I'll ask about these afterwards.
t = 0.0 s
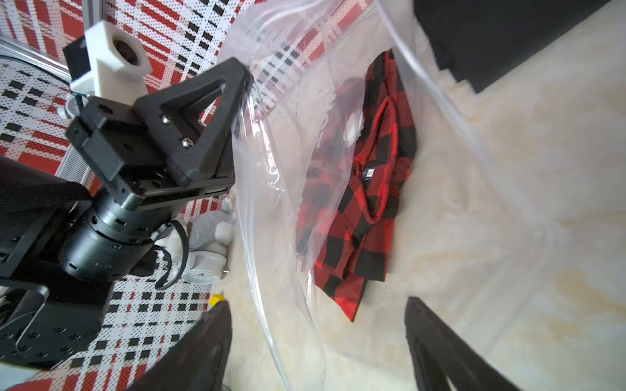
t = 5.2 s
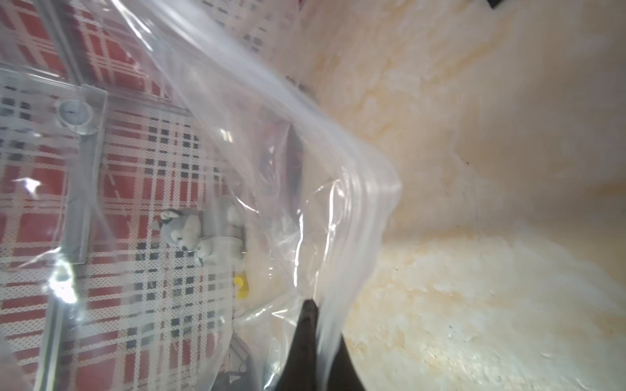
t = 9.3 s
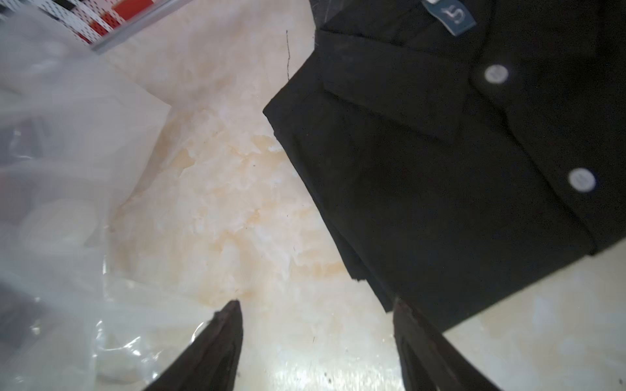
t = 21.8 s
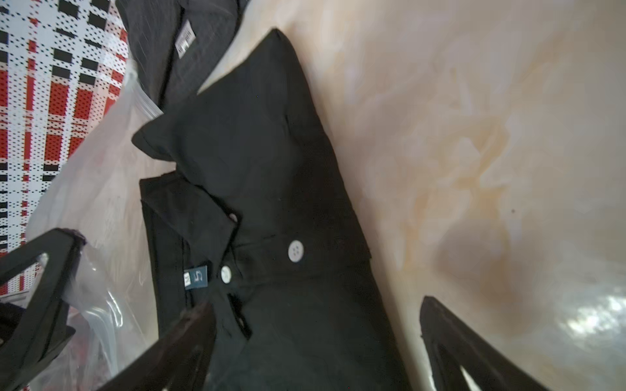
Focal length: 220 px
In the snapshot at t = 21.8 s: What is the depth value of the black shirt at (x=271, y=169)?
14.7 centimeters, roughly.
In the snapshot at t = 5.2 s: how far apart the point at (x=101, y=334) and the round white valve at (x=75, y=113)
Looks like 56.7 centimeters.
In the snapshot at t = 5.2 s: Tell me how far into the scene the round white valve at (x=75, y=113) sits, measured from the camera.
Roughly 60.4 centimeters.
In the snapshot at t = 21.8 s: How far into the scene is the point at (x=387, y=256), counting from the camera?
12.3 centimeters from the camera.
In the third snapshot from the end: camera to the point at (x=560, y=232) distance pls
14.1 centimeters or so.
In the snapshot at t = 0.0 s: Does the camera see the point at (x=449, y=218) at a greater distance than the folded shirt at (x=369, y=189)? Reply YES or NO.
NO
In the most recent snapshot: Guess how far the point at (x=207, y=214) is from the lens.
Roughly 18.6 centimeters.
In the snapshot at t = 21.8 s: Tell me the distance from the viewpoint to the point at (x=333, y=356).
The depth is 11.9 centimeters.
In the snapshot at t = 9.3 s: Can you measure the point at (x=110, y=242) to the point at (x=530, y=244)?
It's about 43.9 centimeters.
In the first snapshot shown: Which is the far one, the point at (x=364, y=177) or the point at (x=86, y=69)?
The point at (x=364, y=177) is farther.
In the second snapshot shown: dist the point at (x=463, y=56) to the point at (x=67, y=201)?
Just about 91.7 centimeters.
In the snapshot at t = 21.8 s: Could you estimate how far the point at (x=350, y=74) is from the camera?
13.8 centimeters.
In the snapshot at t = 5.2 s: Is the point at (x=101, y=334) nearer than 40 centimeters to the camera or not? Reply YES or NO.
NO
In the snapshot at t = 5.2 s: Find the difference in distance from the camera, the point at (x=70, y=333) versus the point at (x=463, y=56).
Just about 36.3 centimeters.
